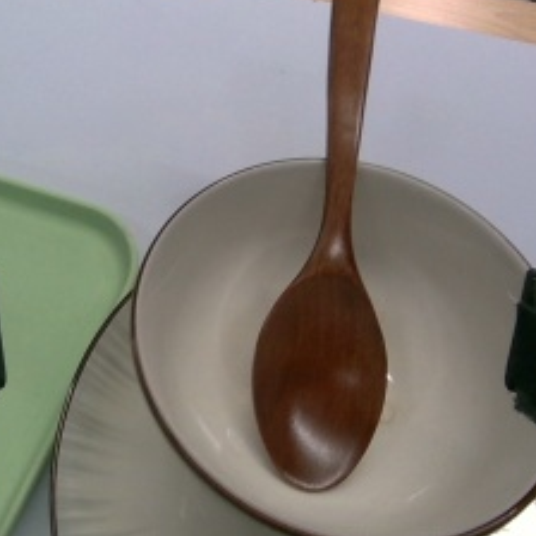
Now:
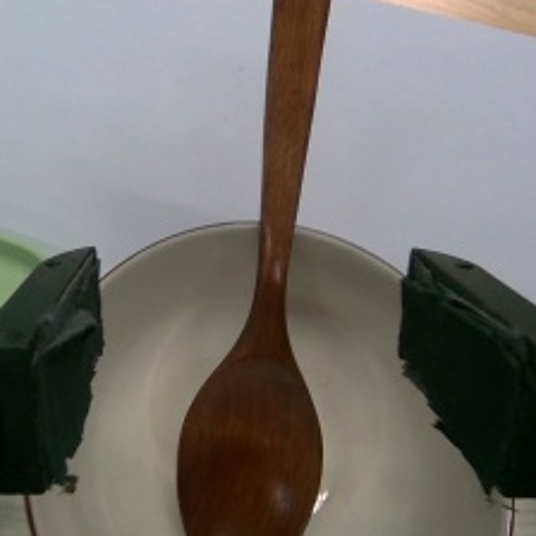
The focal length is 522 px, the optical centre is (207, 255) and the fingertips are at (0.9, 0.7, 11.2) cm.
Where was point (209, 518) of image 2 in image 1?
[283, 425]
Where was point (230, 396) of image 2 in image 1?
[299, 314]
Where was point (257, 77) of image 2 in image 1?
[301, 77]
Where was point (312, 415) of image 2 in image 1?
[376, 331]
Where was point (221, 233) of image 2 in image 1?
[289, 167]
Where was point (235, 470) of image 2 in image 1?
[304, 385]
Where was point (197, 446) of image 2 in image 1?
[269, 362]
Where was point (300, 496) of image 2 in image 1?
[367, 407]
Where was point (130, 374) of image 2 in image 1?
[202, 305]
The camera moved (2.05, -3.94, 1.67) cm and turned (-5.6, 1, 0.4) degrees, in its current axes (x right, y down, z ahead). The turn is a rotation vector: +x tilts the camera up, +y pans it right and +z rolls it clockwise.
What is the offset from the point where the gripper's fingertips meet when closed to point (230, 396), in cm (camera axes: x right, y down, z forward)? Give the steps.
Match in image 1: (299, 314)
Lens distortion: small
With the camera's turn undone = (299, 314) rotated by (5.6, -1, -0.4) degrees = (289, 262)
Shift in y = 262 - 396 = -134 px
Pixels from centre = 262 - 255 = 7 px
Depth = (focal length * move down - pixels from centre * move ahead) / shift = (522 * (-3.94) - 7 * 1.67) / (-134) = (-2056.68 - 11.69) / (-134) = -2068.37 / (-134) = 15.4 cm
Right of the camera = (x - centre x) * depth / focal length = (230 - 207) * 15.4 / 522 = 0.7 cm
Down from the camera = (y - centre y) * depth / focal length = (396 - 255) * 15.4 / 522 = 4.2 cm
Offset = (right, down, depth) - fingertips = (0.7, 4.2, 15.4) - (0.9, 0.7, 11.2) = (-0.2, 3.5, 4.2) cm
Between the fingers? no
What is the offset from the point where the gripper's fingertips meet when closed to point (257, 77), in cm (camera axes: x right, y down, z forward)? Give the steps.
Match in image 1: (301, 77)
Lens distortion: small
With the camera's turn undone = (301, 77) rotated by (5.6, -1, -0.4) degrees = (294, 18)
Shift in y = 18 - 77 = -59 px
Pixels from centre = 18 - 255 = -237 px
Depth = (focal length * move down - pixels from centre * move ahead) / shift = (522 * (-3.94) - (-237) * 1.67) / (-59) = (-2056.68 - (-395.79)) / (-59) = -1660.89 / (-59) = 28.2 cm
Right of the camera = (x - centre x) * depth / focal length = (257 - 207) * 28.2 / 522 = 2.7 cm
Down from the camera = (y - centre y) * depth / focal length = (77 - 255) * 28.2 / 522 = -9.6 cm
Offset = (right, down, depth) - fingertips = (2.7, -9.6, 28.2) - (0.9, 0.7, 11.2) = (1.8, -10.3, 17.0) cm
Between the fingers? no
